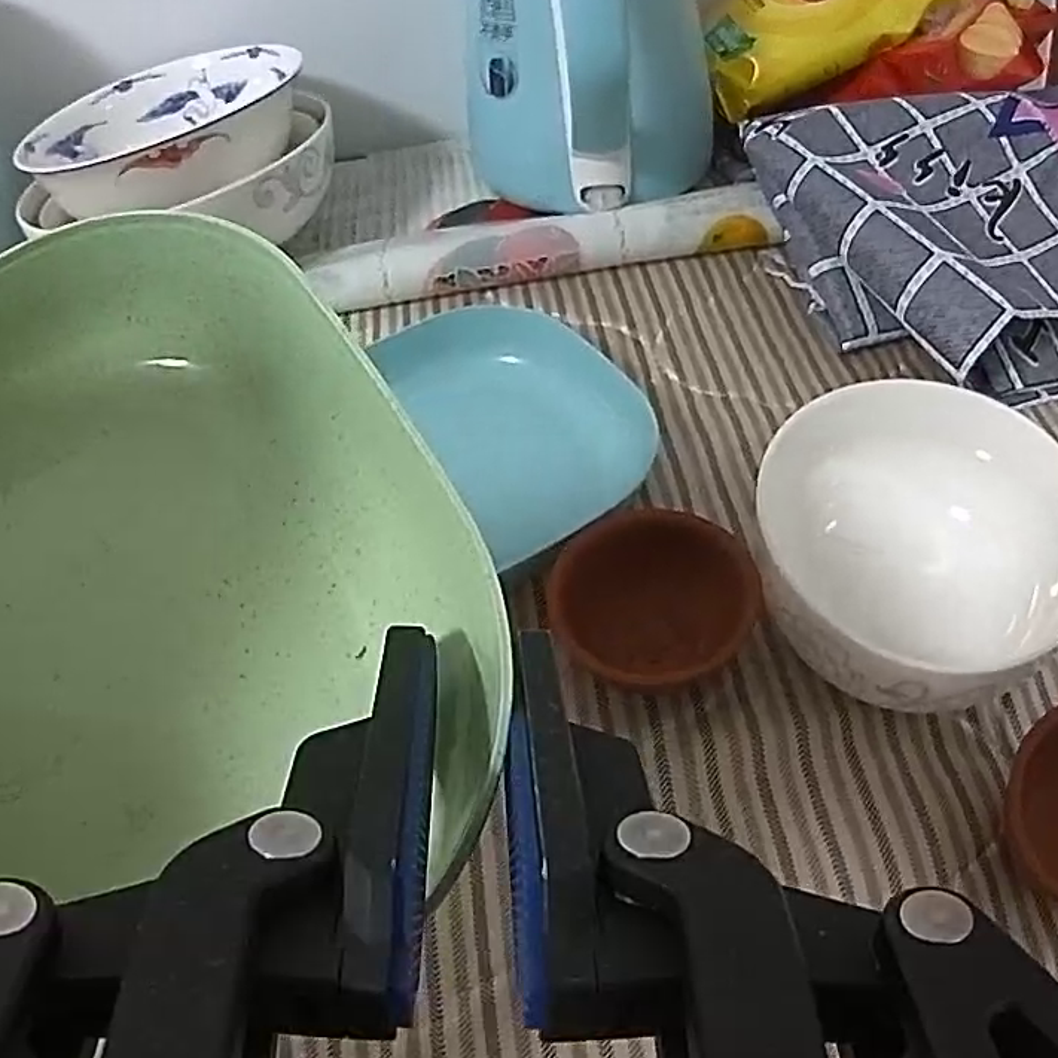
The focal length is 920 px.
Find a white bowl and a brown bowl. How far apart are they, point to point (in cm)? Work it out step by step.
White bowl: pixel (933, 534), depth ≈ 30.2 cm
Brown bowl: pixel (652, 594), depth ≈ 32.0 cm
Offset across the image ≈ 10.5 cm
Depth offset = 32.0 - 30.2 = 1.8 cm
Total distance = sqrt(offset across the image^2 + depth offset^2) = sqrt(10.5^2 + 1.8^2) = 10.7 cm
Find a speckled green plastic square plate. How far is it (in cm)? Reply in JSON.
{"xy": [155, 514], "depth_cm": 16.0}
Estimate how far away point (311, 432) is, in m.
0.155
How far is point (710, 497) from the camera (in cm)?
36.1
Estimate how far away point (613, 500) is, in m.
0.342
